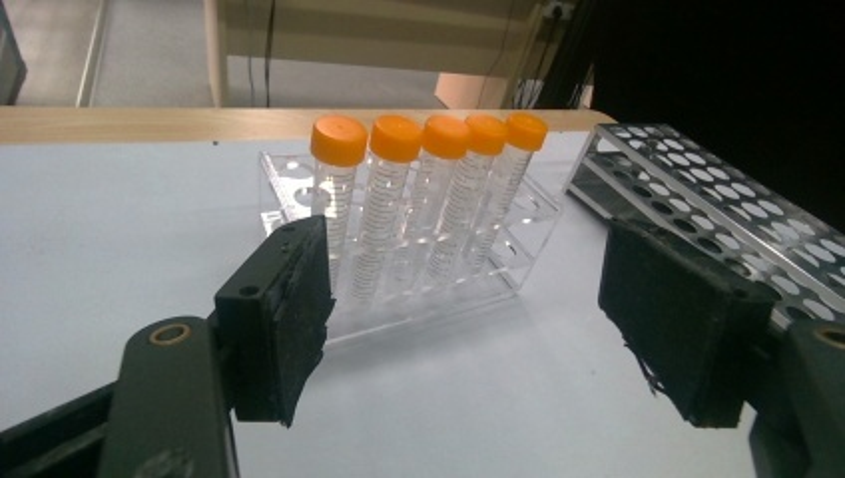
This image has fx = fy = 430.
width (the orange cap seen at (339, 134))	20 mm
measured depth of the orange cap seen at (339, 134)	160 mm
